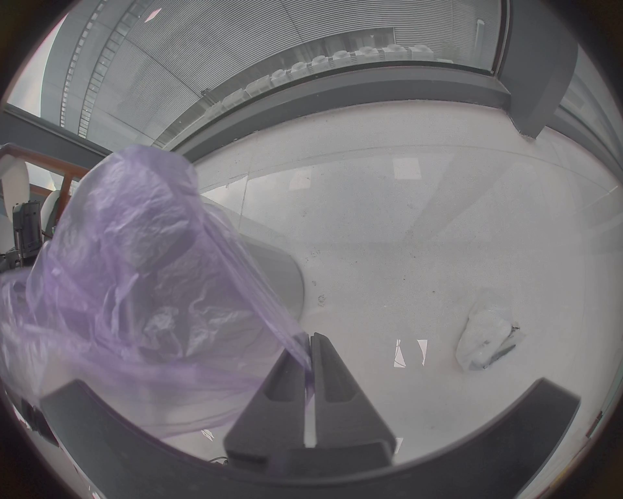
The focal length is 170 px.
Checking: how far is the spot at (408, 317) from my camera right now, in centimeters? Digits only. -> 21.2
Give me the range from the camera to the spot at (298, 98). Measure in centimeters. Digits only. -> 30.0
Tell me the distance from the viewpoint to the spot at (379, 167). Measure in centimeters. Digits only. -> 26.3
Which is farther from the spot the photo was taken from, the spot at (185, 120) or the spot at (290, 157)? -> spot at (185, 120)
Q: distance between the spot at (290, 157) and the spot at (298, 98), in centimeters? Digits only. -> 14.5
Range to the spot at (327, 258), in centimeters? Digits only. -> 27.1
